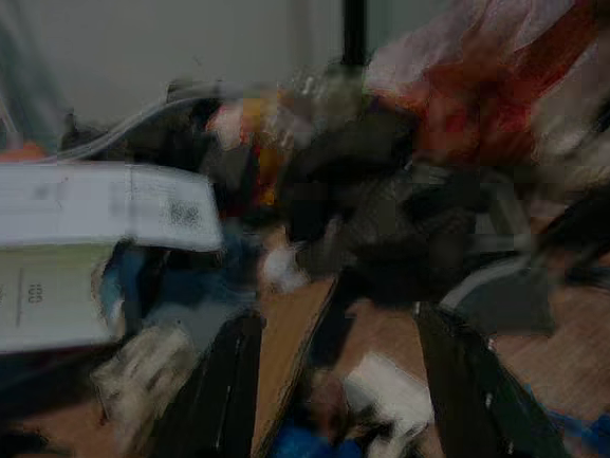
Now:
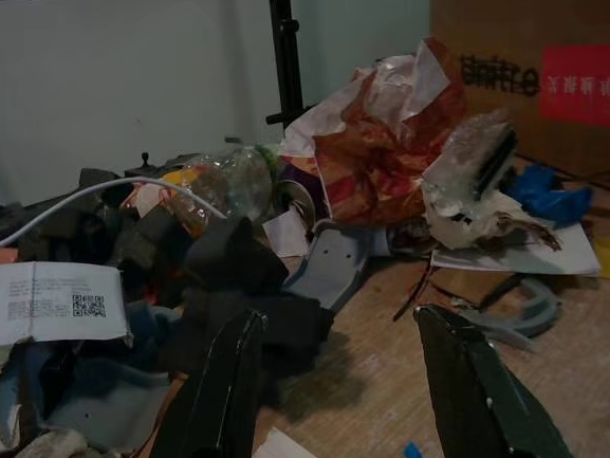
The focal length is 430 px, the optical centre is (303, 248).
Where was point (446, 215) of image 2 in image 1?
[562, 154]
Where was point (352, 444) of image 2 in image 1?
hidden
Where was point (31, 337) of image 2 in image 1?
[132, 239]
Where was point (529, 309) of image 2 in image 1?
out of view
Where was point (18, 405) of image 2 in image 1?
[121, 300]
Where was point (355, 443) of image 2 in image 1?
hidden
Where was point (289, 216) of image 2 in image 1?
hidden
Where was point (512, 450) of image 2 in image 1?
on the gripper
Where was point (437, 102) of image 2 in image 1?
[560, 30]
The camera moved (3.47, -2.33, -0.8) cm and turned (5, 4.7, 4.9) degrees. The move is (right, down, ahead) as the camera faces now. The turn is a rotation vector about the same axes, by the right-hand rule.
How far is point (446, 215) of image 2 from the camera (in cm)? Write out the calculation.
Same point in image 1: (562, 154)
Lens distortion: small
Corrected for the turn = (562, 154) rotated by (-5, -4.7, -4.9) degrees = (506, 177)
Shift in x = 506 − 446 = 60 px
Pixels from centre = 506 − 303 = 203 px
Depth = (focal length × move right − pixels from centre × move ahead) ÷ shift = (430 × 3.47 − 203 × (-0.8)) ÷ 60 = (1492.1 − (-162.4)) ÷ 60 = 1654.5 ÷ 60 = 27.6 cm
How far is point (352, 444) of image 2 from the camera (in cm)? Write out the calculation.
Same point in image 1: hidden, so can't triangulate
Depth ≈ 19.7 cm
